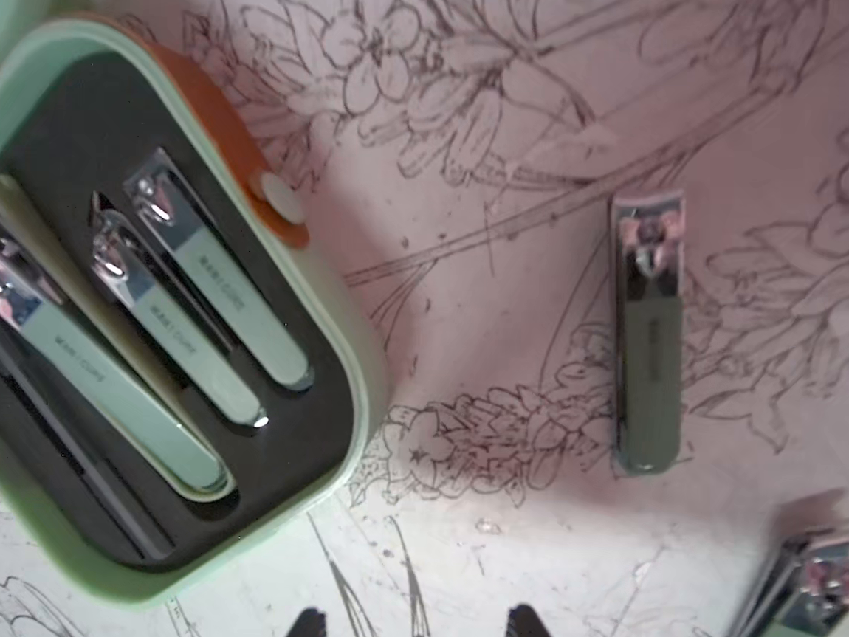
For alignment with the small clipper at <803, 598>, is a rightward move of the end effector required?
Yes

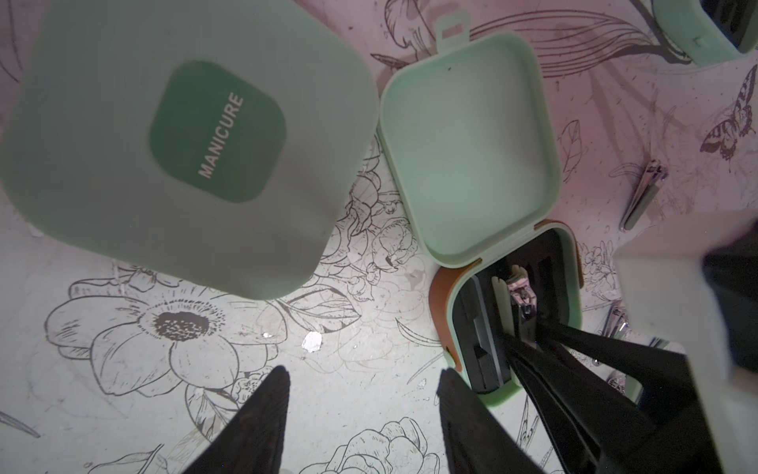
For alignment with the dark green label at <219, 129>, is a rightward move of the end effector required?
No

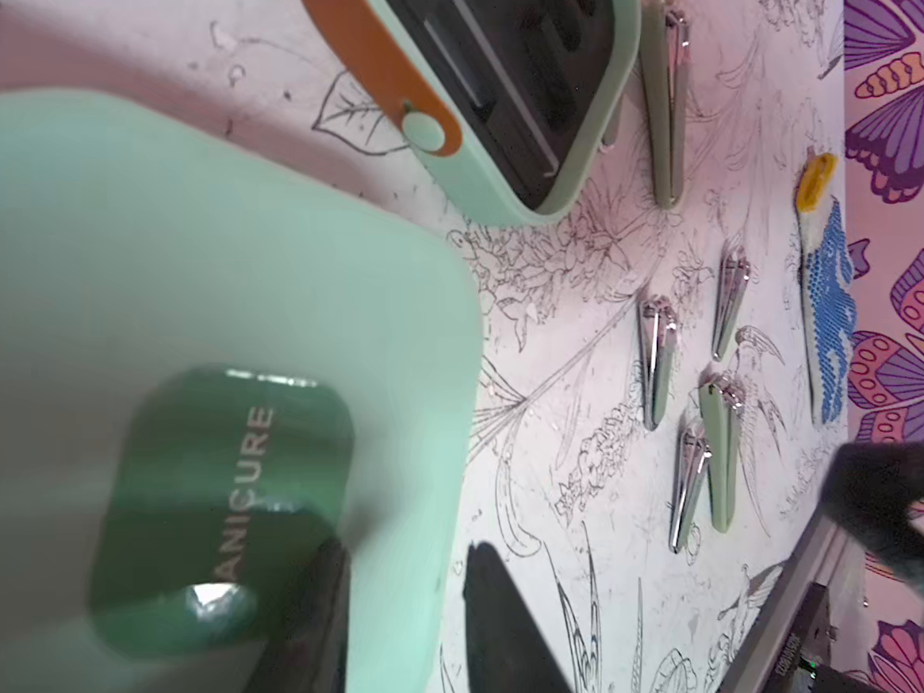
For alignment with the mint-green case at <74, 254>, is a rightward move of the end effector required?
No

